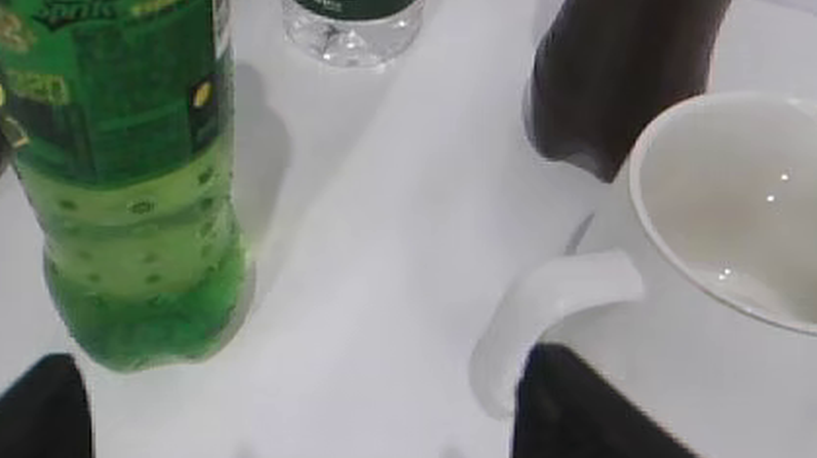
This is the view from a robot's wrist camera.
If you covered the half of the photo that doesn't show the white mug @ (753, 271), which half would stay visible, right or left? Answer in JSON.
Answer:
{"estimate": "right"}
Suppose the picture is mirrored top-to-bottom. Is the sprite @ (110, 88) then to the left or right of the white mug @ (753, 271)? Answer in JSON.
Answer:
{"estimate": "left"}
